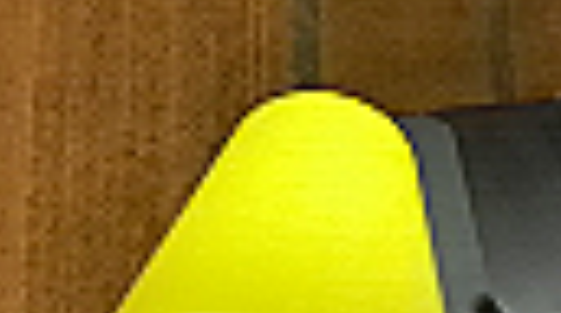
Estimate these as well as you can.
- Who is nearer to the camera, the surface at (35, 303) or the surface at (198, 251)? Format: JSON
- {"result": "surface at (198, 251)"}
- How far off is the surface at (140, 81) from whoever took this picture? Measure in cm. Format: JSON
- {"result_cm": 80.1}
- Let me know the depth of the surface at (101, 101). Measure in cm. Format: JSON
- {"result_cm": 79.1}
